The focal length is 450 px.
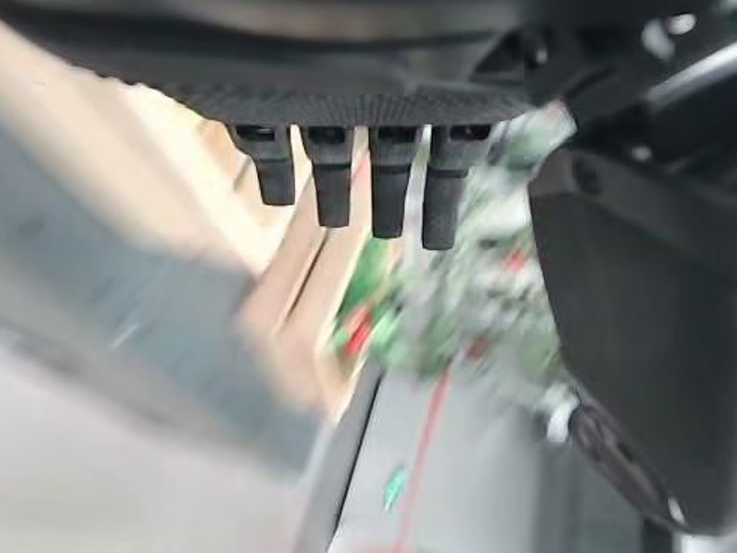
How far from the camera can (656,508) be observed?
0.091m

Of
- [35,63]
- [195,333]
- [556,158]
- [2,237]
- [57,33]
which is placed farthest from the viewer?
[195,333]

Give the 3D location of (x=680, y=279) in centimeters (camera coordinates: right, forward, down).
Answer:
(4.5, 6.6, 0.0)

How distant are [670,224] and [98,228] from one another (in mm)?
419

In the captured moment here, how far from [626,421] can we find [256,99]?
0.087 meters

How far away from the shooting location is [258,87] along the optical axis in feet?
0.196

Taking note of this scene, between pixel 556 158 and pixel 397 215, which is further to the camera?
pixel 397 215

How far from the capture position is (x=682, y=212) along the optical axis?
62 mm

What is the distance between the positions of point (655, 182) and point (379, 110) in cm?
4.0

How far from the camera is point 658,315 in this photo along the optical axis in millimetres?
72

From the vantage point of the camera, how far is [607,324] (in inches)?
3.22

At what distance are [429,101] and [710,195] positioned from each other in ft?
0.125

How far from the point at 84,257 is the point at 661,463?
1.357ft

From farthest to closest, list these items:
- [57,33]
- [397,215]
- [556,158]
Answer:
[397,215] > [556,158] > [57,33]

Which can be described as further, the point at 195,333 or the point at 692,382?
the point at 195,333

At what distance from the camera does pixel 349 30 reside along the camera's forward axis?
0.162ft

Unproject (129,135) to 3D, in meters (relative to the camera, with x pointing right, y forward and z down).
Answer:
(-0.138, 0.258, -0.082)

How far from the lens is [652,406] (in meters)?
0.081

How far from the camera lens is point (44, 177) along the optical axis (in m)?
0.322

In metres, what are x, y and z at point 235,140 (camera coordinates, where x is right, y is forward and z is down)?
(-0.034, 0.117, -0.036)

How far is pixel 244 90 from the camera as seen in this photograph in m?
0.061

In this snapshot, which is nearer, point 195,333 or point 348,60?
point 348,60

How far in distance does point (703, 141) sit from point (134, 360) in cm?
50.7
